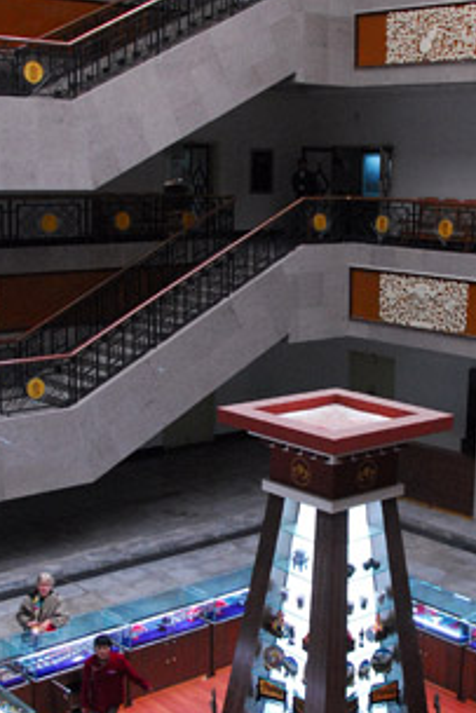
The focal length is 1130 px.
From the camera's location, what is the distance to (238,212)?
75.5 feet

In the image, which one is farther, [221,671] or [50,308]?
[50,308]

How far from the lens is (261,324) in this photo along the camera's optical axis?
692 inches

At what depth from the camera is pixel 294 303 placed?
18.0m

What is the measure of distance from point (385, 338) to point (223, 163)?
20.3 feet

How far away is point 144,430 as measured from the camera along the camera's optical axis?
54.0ft

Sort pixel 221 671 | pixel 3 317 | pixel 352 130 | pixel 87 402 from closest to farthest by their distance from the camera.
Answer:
pixel 221 671
pixel 87 402
pixel 3 317
pixel 352 130

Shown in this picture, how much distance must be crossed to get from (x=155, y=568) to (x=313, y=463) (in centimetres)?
712

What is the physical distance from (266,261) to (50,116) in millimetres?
4268

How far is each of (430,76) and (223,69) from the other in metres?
3.10

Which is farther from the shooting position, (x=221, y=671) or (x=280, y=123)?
(x=280, y=123)

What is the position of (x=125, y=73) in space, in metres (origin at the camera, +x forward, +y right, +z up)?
(15.78, -1.52, 3.85)

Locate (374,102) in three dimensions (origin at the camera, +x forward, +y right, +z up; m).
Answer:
(22.40, 2.69, 5.01)

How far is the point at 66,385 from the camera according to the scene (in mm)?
15866

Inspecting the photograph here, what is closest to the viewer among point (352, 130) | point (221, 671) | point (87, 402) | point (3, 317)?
point (221, 671)

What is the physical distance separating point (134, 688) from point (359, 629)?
134 inches

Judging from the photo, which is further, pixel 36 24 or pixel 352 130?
pixel 352 130

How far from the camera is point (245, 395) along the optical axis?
24.0 m

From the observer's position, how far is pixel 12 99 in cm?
1472

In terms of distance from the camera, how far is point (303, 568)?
32.7ft

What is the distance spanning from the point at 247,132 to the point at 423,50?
6.50m

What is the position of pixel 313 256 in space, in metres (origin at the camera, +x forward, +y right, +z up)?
(18.12, 1.20, 1.59)

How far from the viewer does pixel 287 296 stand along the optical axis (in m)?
17.9
